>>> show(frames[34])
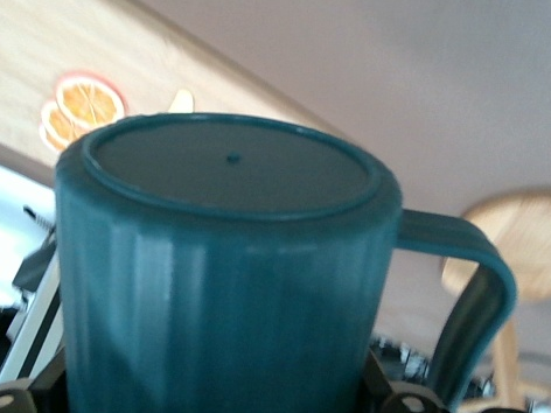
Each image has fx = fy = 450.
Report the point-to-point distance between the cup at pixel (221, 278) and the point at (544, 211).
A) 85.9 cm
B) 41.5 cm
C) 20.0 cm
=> B) 41.5 cm
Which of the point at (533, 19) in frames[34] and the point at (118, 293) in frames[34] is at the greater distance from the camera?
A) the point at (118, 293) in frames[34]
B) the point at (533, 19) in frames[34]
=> B) the point at (533, 19) in frames[34]
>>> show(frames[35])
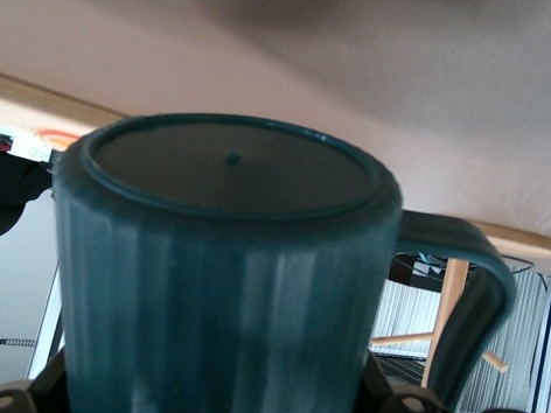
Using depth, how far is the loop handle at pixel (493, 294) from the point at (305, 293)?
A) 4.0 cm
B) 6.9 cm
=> B) 6.9 cm
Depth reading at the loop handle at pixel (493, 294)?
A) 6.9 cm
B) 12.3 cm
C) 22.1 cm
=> B) 12.3 cm
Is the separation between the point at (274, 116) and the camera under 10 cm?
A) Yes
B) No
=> B) No
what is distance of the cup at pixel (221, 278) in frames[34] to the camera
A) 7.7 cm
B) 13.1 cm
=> A) 7.7 cm
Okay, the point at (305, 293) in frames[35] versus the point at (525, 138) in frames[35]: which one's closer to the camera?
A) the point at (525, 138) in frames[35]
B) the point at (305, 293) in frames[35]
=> B) the point at (305, 293) in frames[35]
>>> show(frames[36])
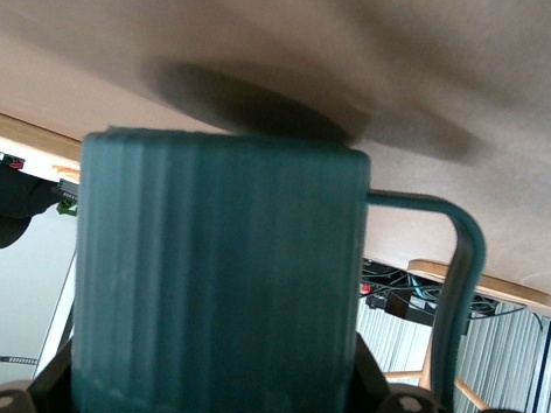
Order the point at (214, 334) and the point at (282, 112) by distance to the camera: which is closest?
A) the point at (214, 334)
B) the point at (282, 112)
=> A) the point at (214, 334)
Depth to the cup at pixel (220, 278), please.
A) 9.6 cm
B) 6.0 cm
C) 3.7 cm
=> A) 9.6 cm
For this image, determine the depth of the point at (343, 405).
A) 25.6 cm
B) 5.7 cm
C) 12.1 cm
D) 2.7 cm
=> C) 12.1 cm
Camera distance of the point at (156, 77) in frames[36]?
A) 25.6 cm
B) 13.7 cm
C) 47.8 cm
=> B) 13.7 cm
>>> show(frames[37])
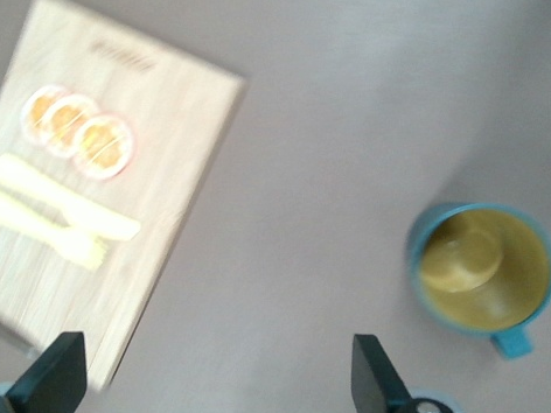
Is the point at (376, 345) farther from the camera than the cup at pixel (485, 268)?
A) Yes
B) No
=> B) No
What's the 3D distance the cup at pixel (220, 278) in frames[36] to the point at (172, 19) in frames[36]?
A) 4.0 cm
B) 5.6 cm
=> B) 5.6 cm
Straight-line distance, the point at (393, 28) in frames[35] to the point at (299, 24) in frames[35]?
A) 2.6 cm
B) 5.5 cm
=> A) 2.6 cm
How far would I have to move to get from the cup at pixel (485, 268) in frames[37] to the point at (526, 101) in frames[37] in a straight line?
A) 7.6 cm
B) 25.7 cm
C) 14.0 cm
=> C) 14.0 cm
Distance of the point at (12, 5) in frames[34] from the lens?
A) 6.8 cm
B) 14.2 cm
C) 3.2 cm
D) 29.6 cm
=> D) 29.6 cm
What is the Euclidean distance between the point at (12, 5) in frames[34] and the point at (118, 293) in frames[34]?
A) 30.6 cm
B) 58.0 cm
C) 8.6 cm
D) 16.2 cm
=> A) 30.6 cm
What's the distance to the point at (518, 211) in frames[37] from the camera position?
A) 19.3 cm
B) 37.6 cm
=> B) 37.6 cm
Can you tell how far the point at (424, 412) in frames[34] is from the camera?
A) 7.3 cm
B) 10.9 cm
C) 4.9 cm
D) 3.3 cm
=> B) 10.9 cm
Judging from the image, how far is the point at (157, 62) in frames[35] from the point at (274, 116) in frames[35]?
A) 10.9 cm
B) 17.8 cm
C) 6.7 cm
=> C) 6.7 cm
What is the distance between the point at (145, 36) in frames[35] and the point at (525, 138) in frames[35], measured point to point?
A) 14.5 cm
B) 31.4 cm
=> A) 14.5 cm
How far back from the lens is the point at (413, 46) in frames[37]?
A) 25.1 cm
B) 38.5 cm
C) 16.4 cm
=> B) 38.5 cm
